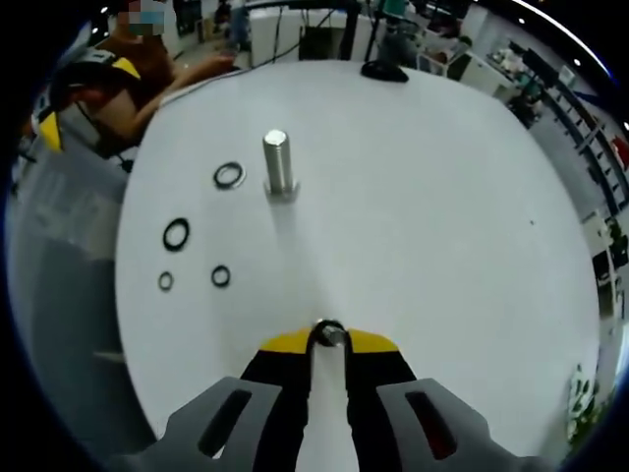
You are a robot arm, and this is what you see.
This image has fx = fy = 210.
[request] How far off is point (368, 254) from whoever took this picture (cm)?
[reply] 17.6
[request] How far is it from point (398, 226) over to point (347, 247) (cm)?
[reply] 5.6
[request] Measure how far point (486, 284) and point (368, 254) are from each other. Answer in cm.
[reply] 14.5
